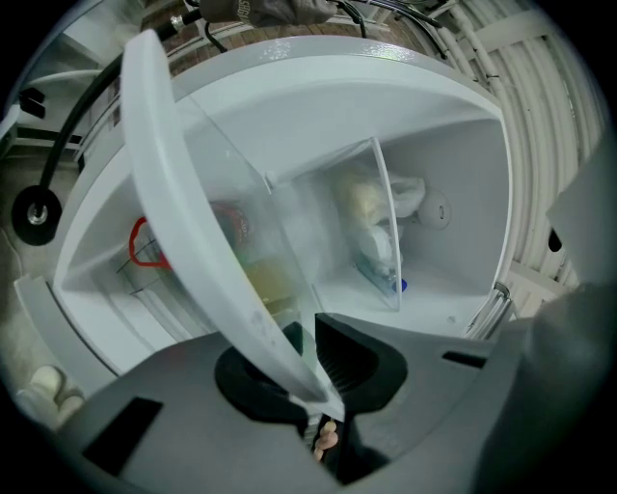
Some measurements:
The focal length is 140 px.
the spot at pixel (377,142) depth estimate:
19.7 cm.
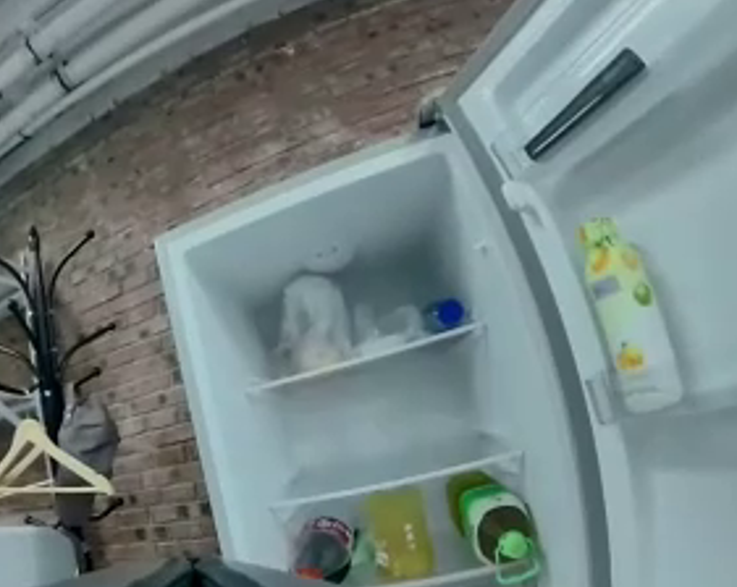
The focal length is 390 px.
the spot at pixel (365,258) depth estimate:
82.8 cm.
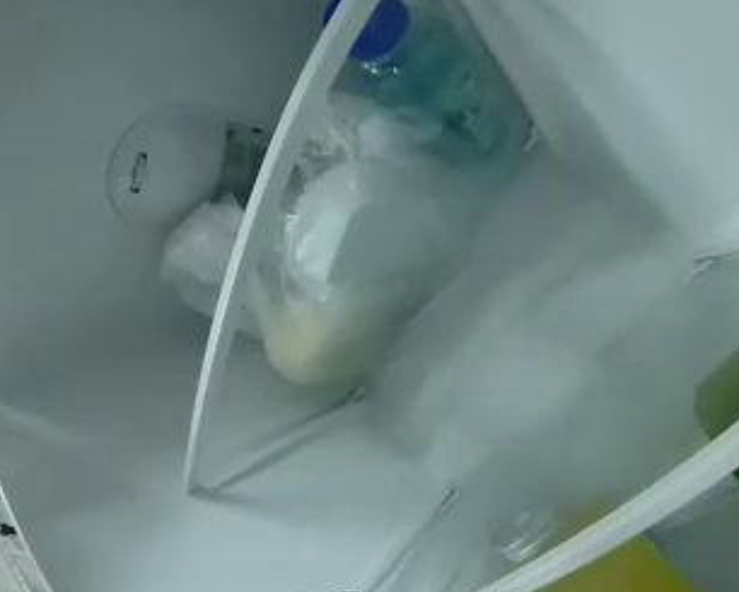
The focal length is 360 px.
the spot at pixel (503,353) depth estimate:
38.6 cm.
